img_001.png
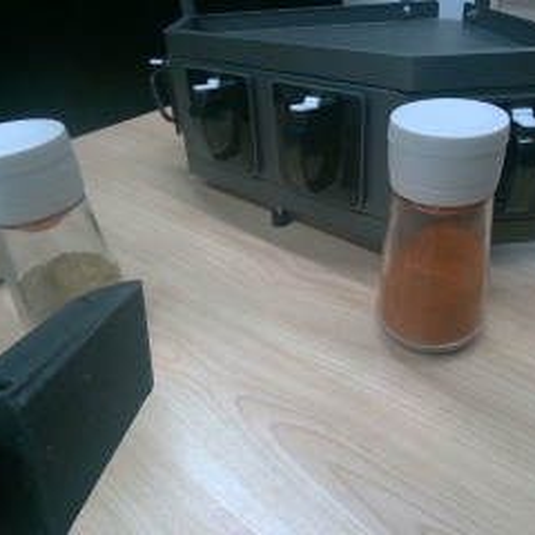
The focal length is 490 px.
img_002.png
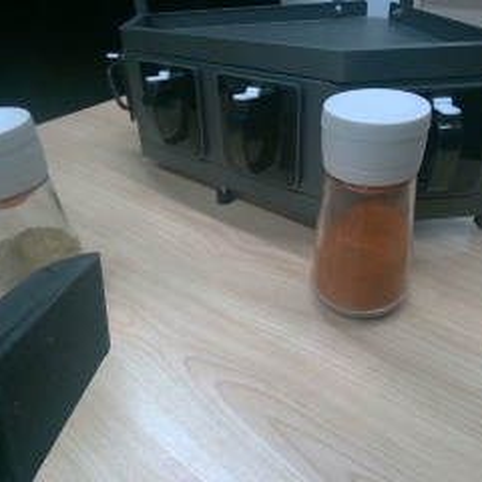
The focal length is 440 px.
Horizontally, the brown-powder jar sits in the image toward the right.
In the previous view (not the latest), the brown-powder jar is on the right.
